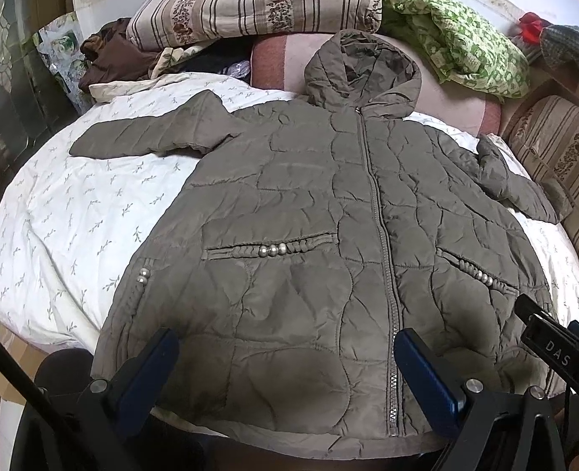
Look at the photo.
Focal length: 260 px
Question: Which is closest to the camera between the spot at pixel (308, 167) and the spot at pixel (300, 296)?
Answer: The spot at pixel (300, 296).

Question: Tell me how far into the scene the spot at pixel (450, 356) sits, measured from the camera.
Answer: 186 mm.

Question: Distance of the spot at pixel (403, 412) from the lens?
Answer: 156 mm.

Question: how far the spot at pixel (106, 167) from the spot at pixel (450, 356)
Answer: 586 mm.

